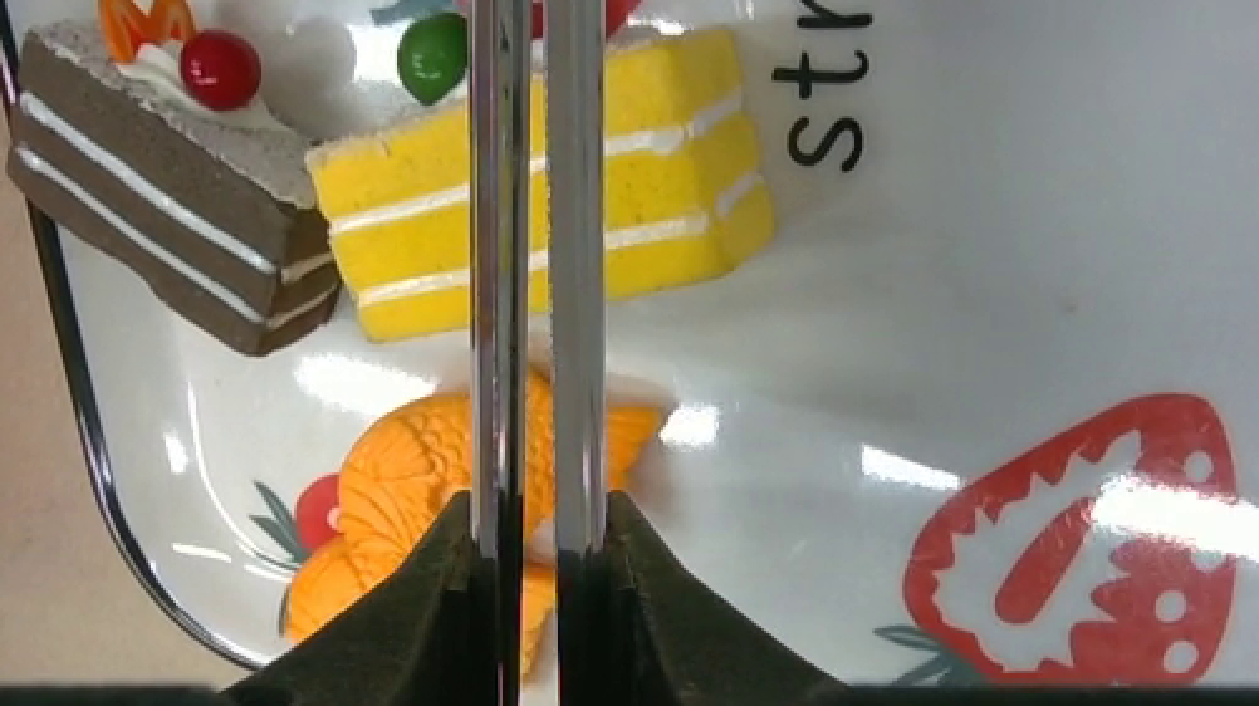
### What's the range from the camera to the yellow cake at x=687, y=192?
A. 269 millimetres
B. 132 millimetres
B

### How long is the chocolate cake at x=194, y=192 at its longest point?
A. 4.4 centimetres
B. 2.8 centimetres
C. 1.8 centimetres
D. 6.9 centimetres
D

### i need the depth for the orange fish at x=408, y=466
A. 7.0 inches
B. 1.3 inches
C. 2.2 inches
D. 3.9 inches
A

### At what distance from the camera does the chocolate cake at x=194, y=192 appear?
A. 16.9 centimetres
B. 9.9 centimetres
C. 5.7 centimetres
A

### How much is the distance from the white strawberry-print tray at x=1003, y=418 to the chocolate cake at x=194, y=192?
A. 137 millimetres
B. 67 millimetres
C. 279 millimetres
A

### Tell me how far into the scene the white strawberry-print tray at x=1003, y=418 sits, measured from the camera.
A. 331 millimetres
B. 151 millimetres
B

